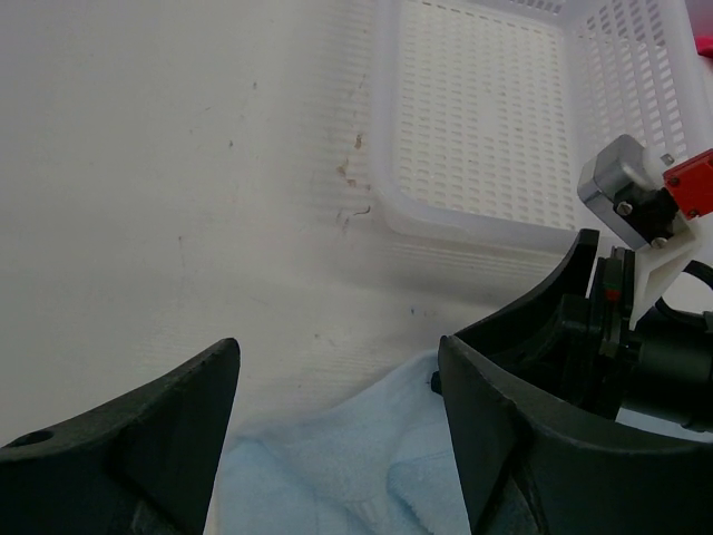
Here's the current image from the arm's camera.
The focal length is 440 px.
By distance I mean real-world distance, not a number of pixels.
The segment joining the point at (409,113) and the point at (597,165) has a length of 239 millimetres.
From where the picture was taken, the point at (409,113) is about 394 millimetres away.
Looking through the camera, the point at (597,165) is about 184 millimetres away.
